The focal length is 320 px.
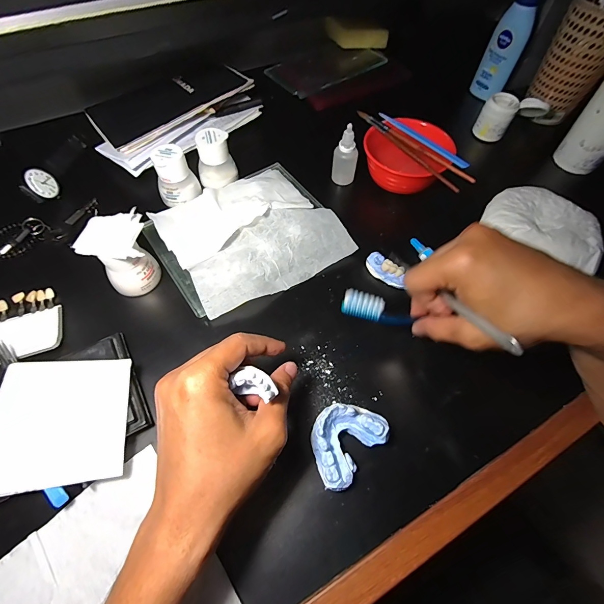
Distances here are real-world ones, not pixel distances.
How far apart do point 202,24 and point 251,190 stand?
290 mm

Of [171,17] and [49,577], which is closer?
[49,577]

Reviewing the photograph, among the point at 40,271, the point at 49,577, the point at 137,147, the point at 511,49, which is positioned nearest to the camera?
the point at 49,577

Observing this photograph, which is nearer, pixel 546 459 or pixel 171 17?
pixel 546 459

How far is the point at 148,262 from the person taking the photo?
33.7 centimetres

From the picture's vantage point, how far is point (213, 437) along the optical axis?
7.54 inches

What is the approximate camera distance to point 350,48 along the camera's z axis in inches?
23.25

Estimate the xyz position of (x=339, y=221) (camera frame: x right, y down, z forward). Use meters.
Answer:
(0.044, -0.093, 0.377)

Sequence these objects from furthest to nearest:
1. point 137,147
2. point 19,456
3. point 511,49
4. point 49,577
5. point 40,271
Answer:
point 511,49 > point 137,147 > point 40,271 > point 19,456 > point 49,577

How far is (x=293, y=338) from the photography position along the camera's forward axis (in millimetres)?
329

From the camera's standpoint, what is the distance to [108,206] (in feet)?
1.491

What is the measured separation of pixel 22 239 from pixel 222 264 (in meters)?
0.234

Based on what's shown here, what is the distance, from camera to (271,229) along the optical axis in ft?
1.251

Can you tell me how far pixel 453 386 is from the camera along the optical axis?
0.306m

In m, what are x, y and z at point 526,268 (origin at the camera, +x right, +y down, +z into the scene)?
(0.149, -0.022, 0.215)

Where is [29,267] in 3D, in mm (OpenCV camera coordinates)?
(-302, -38, 360)

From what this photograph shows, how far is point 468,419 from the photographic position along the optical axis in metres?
0.292

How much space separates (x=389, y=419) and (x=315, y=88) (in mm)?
515

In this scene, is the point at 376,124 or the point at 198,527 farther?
the point at 376,124

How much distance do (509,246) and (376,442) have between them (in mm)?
180

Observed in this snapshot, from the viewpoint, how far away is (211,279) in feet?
1.135

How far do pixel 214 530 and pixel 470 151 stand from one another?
0.584 m

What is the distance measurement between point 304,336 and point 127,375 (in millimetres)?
164
